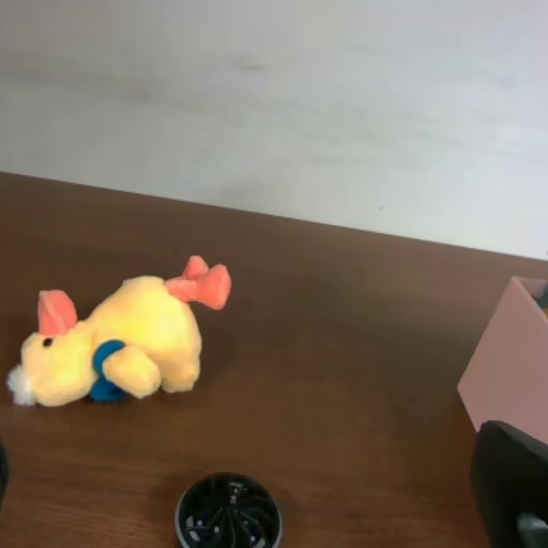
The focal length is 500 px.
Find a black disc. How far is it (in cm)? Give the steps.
Pixel: (229, 516)
Edges: (177, 509), (277, 509)
Size in the image = 277 − 177 = 100 px
True size ≈ 5.0 cm
Distance from the camera = focal length × true size / size in the image = 500 × 5.0 / 100 = 25.0 cm
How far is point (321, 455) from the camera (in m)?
0.308
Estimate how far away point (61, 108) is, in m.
0.573
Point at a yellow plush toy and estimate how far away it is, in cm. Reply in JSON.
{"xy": [116, 355], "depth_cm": 29.9}
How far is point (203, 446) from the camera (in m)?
0.301
